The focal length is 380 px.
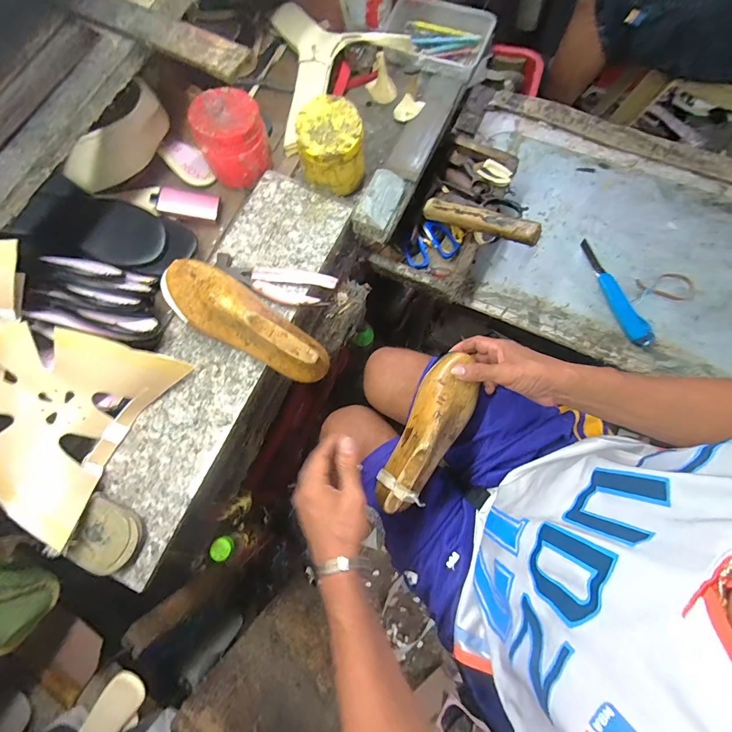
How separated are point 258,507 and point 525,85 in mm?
1464

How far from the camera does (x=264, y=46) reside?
0.667m

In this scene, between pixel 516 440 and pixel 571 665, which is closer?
pixel 571 665

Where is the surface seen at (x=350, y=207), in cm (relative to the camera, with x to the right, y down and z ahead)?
(-2.3, -23.6, 56.8)

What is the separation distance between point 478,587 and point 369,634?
0.158m

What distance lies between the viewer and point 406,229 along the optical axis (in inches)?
26.75

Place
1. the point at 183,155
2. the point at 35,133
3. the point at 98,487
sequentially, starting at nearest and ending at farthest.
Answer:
the point at 35,133 < the point at 98,487 < the point at 183,155

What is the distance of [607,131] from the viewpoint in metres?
0.776

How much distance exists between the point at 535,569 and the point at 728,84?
1.168 metres

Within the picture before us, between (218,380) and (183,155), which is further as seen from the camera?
(183,155)

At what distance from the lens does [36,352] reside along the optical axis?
450 mm

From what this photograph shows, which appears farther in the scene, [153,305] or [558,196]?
[558,196]

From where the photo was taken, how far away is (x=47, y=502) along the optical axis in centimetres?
42.3

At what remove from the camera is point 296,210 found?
22.18 inches

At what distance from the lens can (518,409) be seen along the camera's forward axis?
1.836 feet

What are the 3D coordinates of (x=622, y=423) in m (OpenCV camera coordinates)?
(0.316, 0.071, 0.469)

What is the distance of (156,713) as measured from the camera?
0.532m

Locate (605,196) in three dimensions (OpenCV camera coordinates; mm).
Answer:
(468, -331, 745)

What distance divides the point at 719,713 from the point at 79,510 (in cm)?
55.6

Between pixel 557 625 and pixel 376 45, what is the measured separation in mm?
803

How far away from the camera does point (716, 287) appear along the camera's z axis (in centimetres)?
69.1

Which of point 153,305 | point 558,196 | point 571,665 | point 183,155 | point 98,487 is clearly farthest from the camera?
point 558,196

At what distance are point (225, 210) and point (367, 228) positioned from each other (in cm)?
22.8
